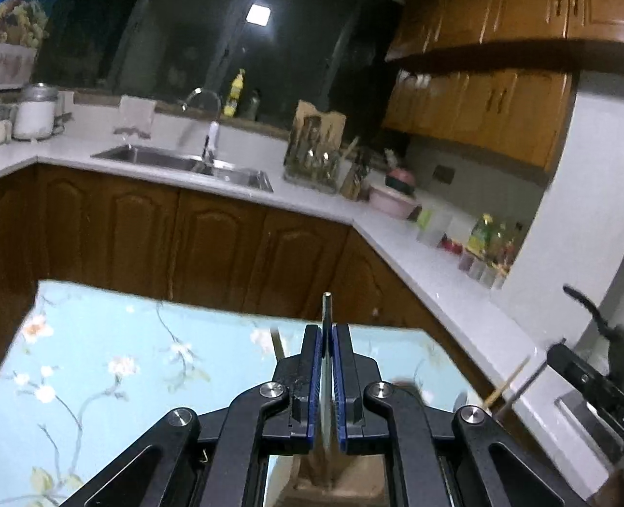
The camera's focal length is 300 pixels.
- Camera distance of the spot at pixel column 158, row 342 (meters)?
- 0.38m, roughly.
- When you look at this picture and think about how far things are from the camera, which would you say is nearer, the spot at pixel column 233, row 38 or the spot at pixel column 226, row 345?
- The spot at pixel column 226, row 345 is closer.
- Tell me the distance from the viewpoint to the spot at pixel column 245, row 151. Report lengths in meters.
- 1.52m.
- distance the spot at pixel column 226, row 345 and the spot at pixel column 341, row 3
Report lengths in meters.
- Straight line: 2.00m.
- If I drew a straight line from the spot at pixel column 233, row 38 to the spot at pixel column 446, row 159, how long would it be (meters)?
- It's about 1.44m.
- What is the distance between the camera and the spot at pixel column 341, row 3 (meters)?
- The camera is 1.39m from the spot at pixel column 341, row 3.
